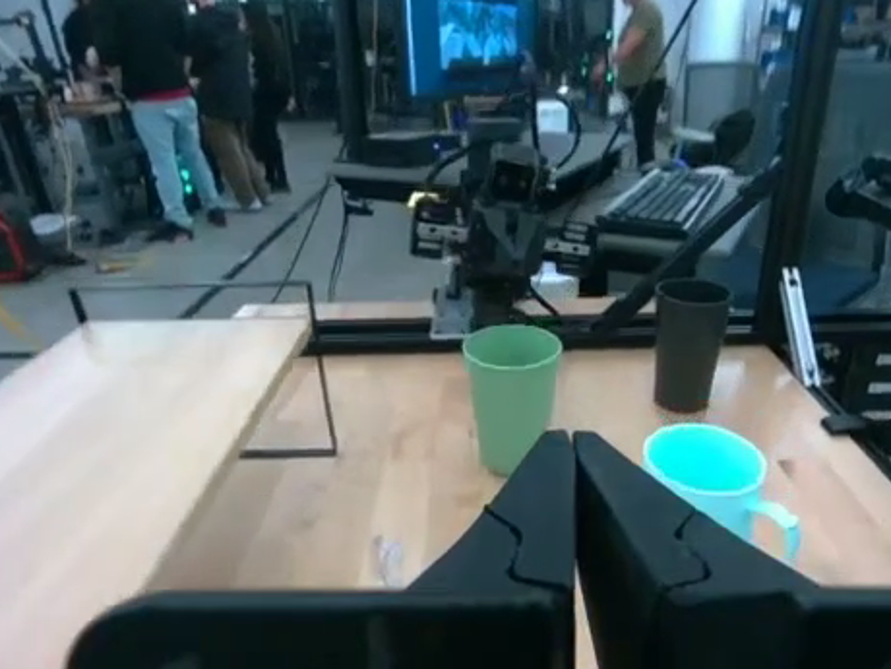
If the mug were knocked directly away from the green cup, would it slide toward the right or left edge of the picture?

right

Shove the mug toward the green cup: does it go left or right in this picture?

left

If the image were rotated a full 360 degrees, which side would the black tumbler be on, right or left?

right

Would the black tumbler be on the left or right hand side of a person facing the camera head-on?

left

